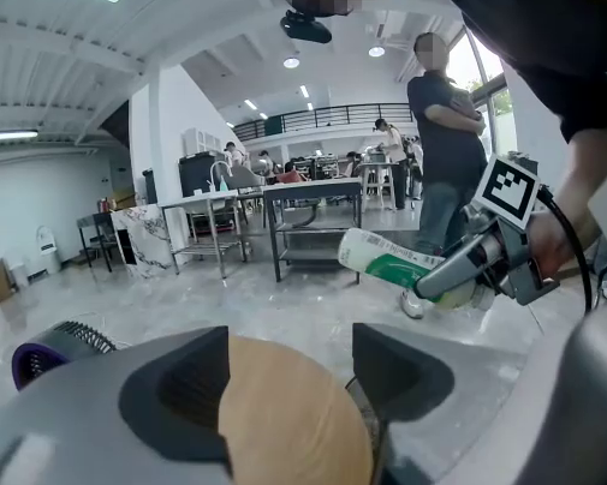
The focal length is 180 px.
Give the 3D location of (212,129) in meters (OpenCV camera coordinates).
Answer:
(-2.101, -2.673, 3.503)

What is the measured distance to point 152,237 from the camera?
1680 millimetres

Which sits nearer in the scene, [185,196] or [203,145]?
[185,196]

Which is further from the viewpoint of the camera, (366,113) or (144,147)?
(366,113)

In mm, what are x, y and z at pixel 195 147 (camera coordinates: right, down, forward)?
(-2016, -1812, 2827)

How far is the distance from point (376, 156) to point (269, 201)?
87.01 inches

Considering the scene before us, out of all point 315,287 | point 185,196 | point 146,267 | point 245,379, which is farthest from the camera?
point 185,196

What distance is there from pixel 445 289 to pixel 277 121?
7.179m

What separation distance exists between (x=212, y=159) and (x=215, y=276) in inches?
53.66

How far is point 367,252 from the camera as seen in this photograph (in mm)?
249

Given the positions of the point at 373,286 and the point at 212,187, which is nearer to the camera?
the point at 373,286

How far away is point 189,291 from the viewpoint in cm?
138.4

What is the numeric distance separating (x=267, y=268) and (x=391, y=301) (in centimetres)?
115.5

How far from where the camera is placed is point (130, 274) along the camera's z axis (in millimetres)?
1642

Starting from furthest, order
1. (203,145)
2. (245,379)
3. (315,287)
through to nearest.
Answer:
1. (203,145)
2. (315,287)
3. (245,379)

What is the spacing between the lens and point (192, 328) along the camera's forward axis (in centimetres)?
95.4

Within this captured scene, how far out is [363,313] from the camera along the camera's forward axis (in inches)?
41.35

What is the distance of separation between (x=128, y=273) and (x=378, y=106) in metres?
8.209

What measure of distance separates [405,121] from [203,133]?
6661 mm

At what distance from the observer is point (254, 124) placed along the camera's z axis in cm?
579.9

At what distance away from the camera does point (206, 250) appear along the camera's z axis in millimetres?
1677

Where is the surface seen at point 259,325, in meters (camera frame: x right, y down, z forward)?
(-0.257, 0.496, 0.998)

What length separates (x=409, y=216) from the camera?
7.043ft
